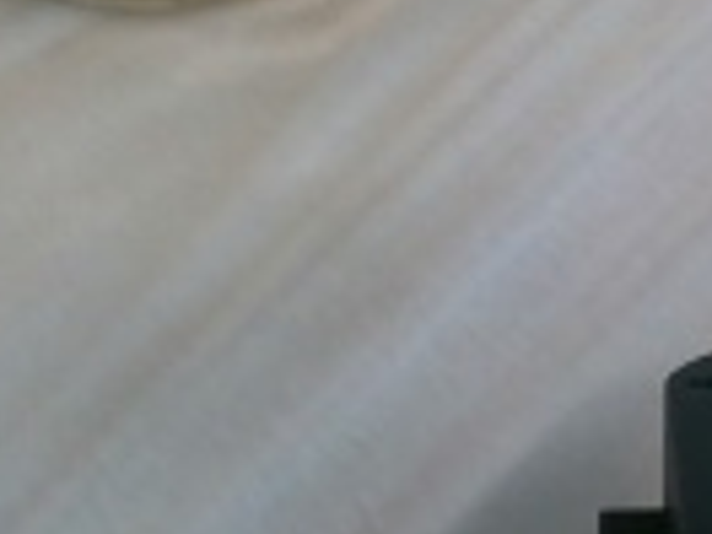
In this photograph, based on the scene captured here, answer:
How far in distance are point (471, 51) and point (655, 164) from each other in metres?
0.027

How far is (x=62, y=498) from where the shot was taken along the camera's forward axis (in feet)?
0.419

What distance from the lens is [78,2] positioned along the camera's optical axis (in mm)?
158

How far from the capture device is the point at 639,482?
120 mm

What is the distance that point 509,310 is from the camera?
13.1 cm

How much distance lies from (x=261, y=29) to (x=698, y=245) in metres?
0.060

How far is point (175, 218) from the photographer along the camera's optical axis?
14.2cm

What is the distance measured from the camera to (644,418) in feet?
0.404

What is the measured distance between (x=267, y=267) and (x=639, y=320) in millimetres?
42

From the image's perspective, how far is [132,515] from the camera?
12.6 centimetres

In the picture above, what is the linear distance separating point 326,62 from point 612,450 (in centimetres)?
6.0

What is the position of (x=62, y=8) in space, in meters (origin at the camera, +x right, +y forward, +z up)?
(-0.034, 0.158, 0.031)

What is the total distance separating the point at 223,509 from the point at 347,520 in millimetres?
13

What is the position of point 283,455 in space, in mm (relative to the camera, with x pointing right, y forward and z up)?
(-7, 127, -20)

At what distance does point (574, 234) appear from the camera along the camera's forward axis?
135 mm

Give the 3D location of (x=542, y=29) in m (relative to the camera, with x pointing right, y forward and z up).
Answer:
(0.024, 0.149, 0.030)

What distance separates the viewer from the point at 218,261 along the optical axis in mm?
139

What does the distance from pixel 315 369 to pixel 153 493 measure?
0.020 metres
